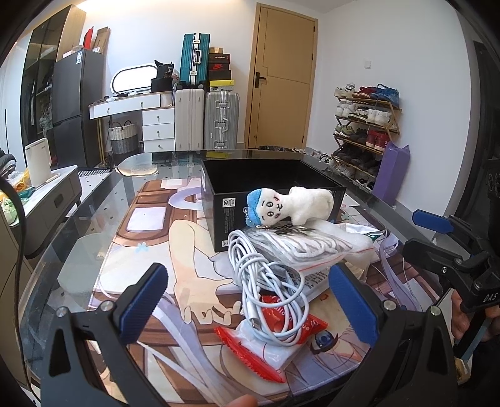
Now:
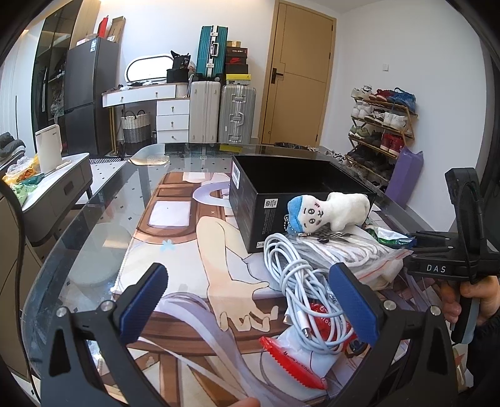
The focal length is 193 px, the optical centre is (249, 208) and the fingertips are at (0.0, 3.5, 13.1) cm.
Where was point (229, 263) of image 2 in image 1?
[196, 262]
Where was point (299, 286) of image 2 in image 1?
[250, 277]
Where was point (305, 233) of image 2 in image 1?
[263, 225]
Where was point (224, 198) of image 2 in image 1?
[197, 201]
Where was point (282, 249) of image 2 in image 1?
[241, 244]
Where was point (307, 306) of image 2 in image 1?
[255, 297]
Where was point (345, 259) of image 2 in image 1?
[297, 249]
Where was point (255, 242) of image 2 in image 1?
[220, 241]
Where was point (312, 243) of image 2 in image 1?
[269, 234]
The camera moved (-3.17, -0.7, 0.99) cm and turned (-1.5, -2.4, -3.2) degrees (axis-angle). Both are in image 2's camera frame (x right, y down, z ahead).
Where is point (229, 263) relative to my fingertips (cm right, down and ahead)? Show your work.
In image 1: (196, 262)
Lens distortion: too large to triangulate
Estimated depth ≈ 19.3 cm
Right of the camera ≈ -2.1 cm
Down from the camera ≈ 5.7 cm
Offset = (right, down, depth) - fingertips = (-2.1, 5.7, 19.3) - (0.0, 3.5, 13.1) = (-2.1, 2.2, 6.2) cm
Between the fingers? no
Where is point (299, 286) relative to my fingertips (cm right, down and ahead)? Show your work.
In image 1: (250, 277)
Lens distortion: too large to triangulate
Estimated depth ≈ 12.5 cm
Right of the camera ≈ 3.6 cm
Down from the camera ≈ 5.5 cm
Offset = (right, down, depth) - fingertips = (3.6, 5.5, 12.5) - (0.0, 3.5, 13.1) = (3.6, 2.0, -0.6) cm
Between the fingers? maybe
